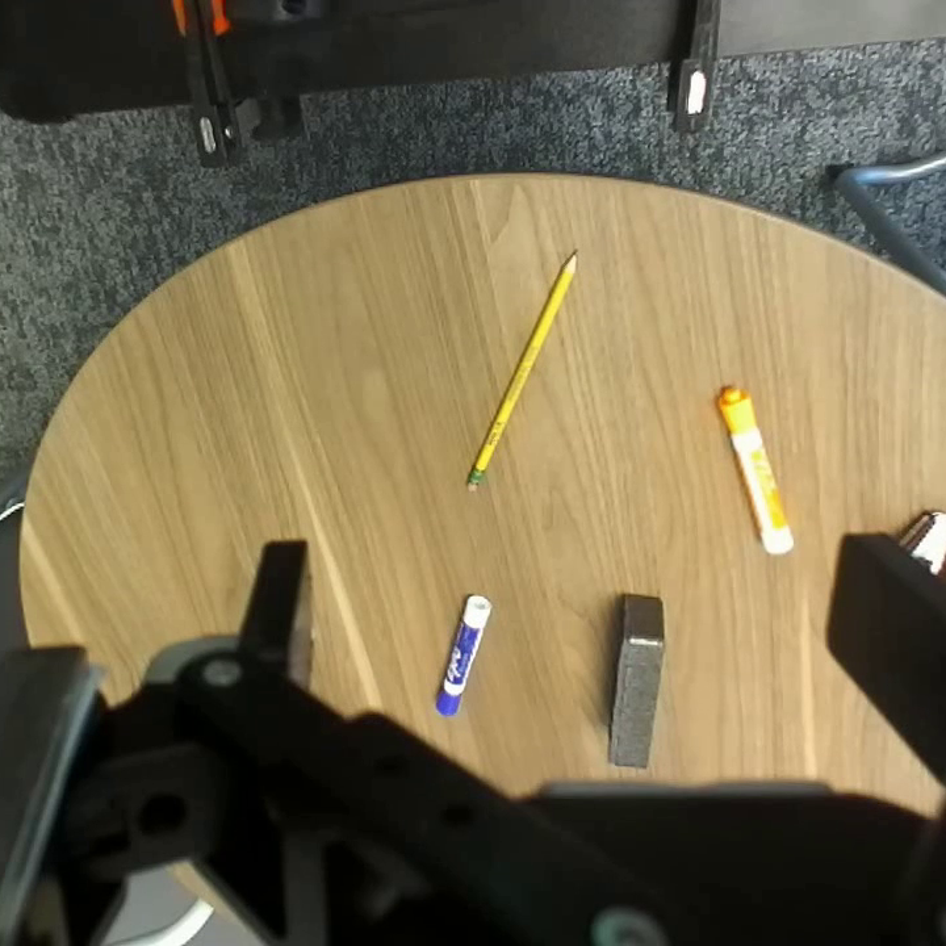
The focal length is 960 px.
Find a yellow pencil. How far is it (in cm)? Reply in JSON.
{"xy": [565, 277], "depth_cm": 61.4}
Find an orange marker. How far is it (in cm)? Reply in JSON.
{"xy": [735, 402], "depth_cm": 61.9}
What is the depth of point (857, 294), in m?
0.574
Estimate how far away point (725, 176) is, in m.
1.230
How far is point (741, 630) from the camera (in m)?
0.707
